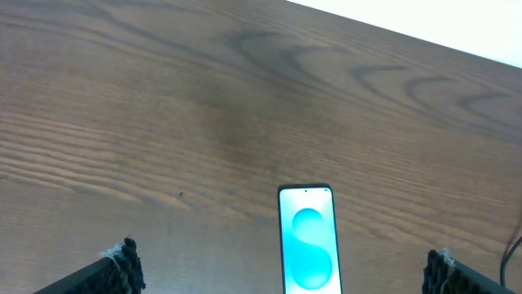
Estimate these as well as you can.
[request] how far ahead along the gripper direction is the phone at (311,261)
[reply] ~217 millimeters
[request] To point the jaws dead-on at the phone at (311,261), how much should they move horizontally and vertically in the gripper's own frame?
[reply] right 33 millimeters, down 205 millimeters
